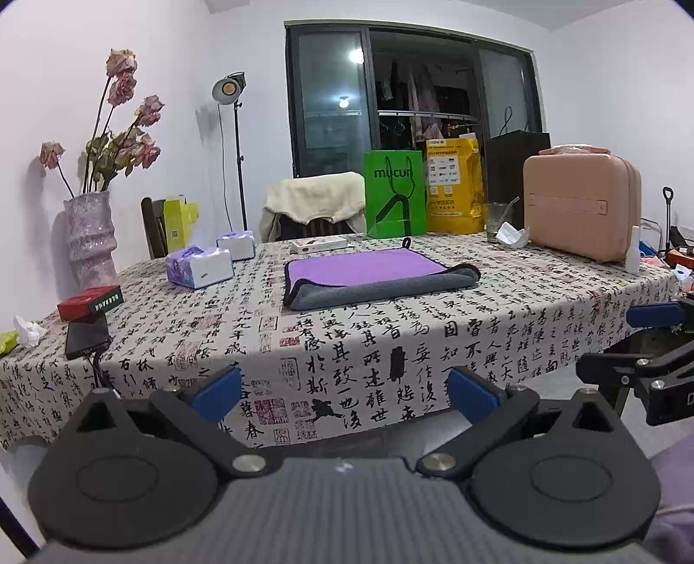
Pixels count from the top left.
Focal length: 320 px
Looking through the camera, the surface at (115, 336) is about 375mm away.
The range from the camera to the surface at (236, 29) is 1751mm.
The surface at (397, 300) sits 440mm from the camera.
